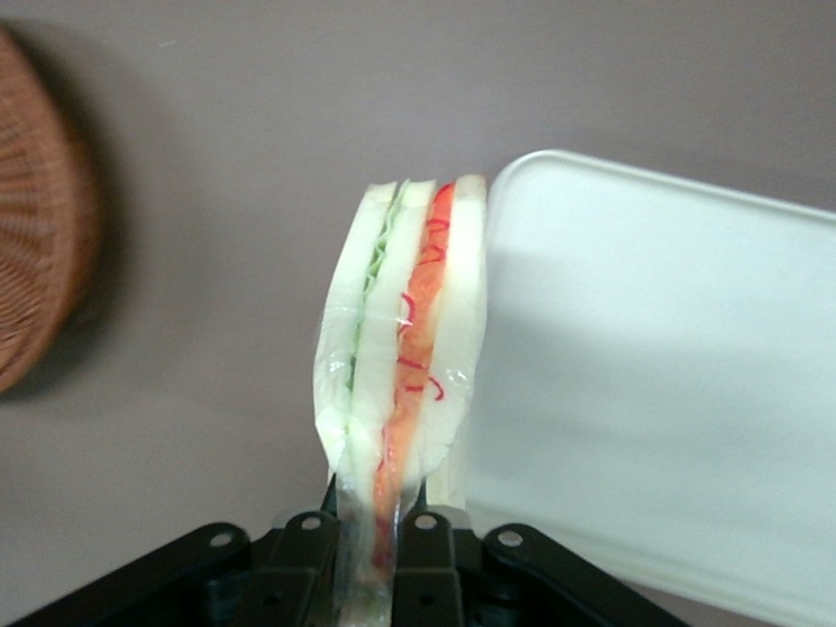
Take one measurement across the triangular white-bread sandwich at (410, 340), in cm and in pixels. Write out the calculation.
Physical span ~ 4.5 cm
Opposite edges: (321, 324), (478, 353)
Apparent span = sqrt((478 - 321)**2 + (353 - 324)**2) = 160 px
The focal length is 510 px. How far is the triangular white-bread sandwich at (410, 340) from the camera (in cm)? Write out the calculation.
Depth = focal length * physical span / apparent span = 510 * 4.5 / 160 = 14.3 cm
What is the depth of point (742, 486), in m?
0.332
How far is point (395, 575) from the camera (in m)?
0.092
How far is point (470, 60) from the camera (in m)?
0.314
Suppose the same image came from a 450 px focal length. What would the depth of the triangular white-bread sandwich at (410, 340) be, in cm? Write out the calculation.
Depth = focal length * physical span / apparent span = 450 * 4.5 / 160 = 12.7 cm
